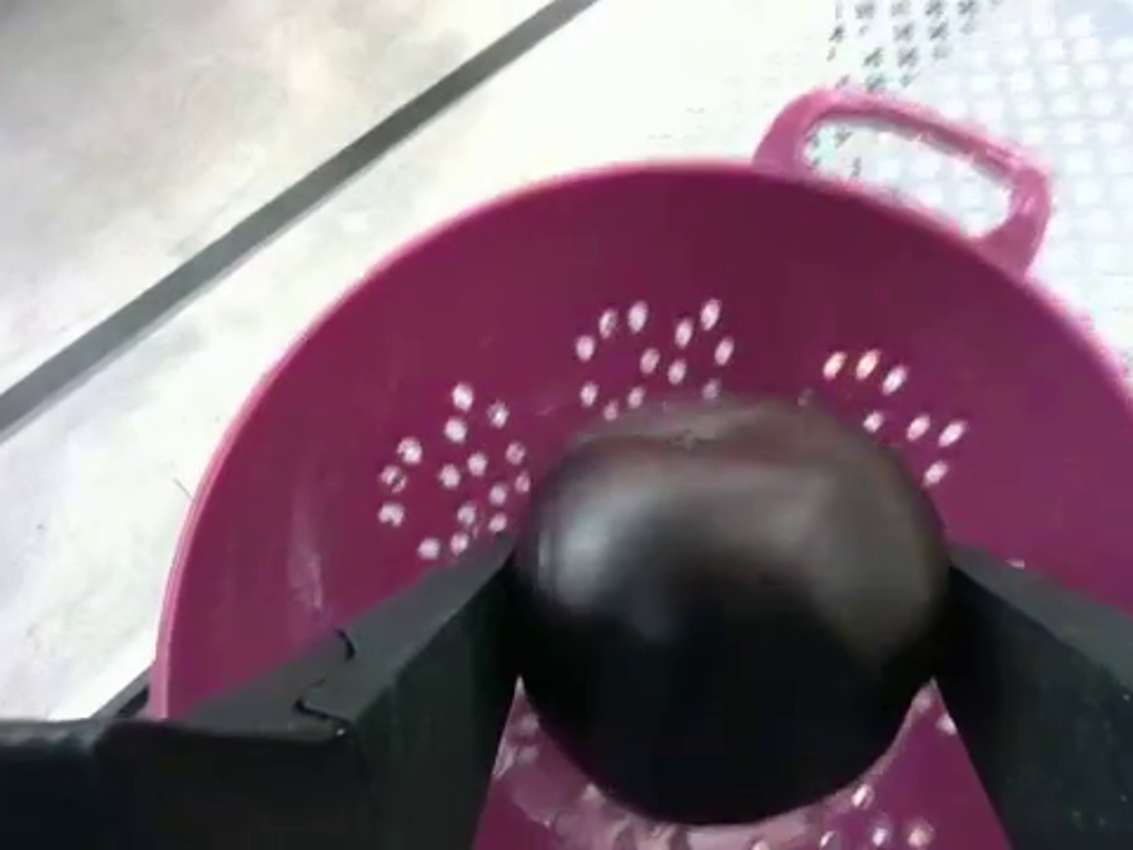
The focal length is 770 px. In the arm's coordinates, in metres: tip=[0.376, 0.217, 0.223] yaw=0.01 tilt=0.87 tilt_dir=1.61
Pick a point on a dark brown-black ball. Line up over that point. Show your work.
Dark brown-black ball: pixel (732, 600)
Spot straight below the gripper: (724, 565)
Error right in the picture ≈ -0.001 m
Error up in the picture ≈ -0.014 m
Picture right, in the arm's axes = (cos(yaw), sin(yaw)) = (cos(0.01), sin(0.01)) = (1.000, 0.010)
Picture up, in the arm's axes = (-sin(yaw), cos(yaw)) = (-0.010, 1.000)
Move = error right × picture right + error up × picture up = -0.001 × (1.000, 0.010) + (-0.014) × (-0.010, 1.000) = (-0.001, -0.014) m
Target = tip + move = (0.376, 0.217) + (-0.001, -0.014) = (0.375, 0.203) m
Length of the move = √((-0.001)² + (-0.014)²) = 0.014 m
Lined up before the move (within 0.02 m)? 0.014 < 0.02, so yes
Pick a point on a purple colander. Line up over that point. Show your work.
Purple colander: pixel (364, 473)
Spot straight below the gripper: (724, 565)
Error right in the picture ≈ -0.068 m
Error up in the picture ≈ 0.030 m
Picture right, in the arm's axes = (cos(yaw), sin(yaw)) = (cos(0.01), sin(0.01)) = (1.000, 0.010)
Picture up, in the arm's axes = (-sin(yaw), cos(yaw)) = (-0.010, 1.000)
Move = error right × picture right + error up × picture up = -0.068 × (1.000, 0.010) + 0.030 × (-0.010, 1.000) = (-0.068, 0.029) m
Target = tip + move = (0.376, 0.217) + (-0.068, 0.029) = (0.308, 0.246) m
Length of the move = √((-0.068)² + 0.029²) = 0.074 m
Lined up before the move (within 0.02 m)? 0.074 ≥ 0.02, so no
